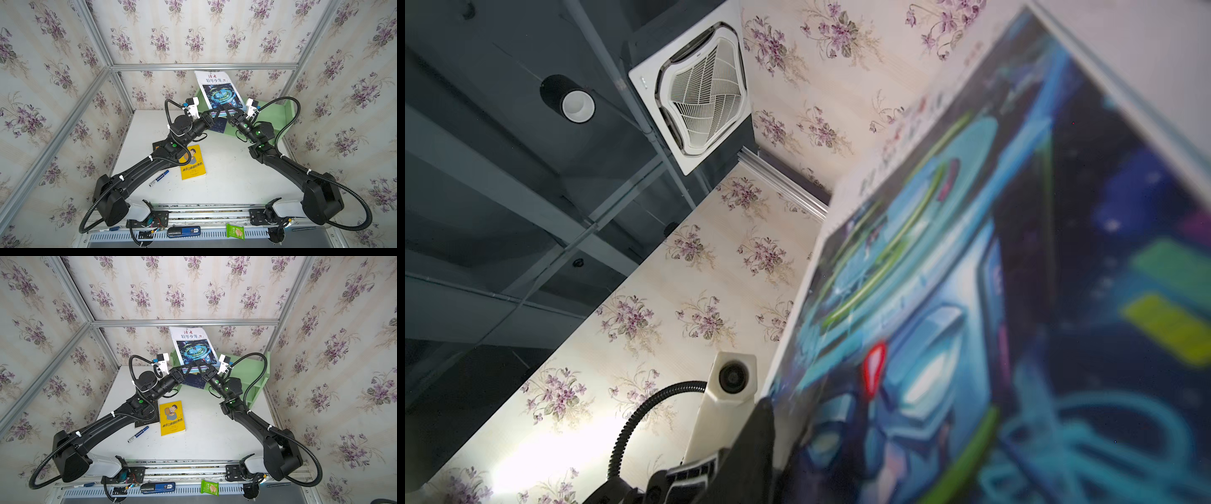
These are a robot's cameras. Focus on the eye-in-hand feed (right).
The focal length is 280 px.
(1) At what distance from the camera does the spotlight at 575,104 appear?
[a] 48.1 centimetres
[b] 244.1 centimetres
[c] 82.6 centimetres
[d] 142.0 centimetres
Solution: [d]
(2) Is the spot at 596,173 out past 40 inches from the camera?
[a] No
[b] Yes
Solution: [b]
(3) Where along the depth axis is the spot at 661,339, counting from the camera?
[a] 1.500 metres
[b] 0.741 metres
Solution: [b]
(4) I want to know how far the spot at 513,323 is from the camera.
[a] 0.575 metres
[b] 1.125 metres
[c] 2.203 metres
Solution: [c]
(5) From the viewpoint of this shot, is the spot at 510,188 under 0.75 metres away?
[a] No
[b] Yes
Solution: [a]
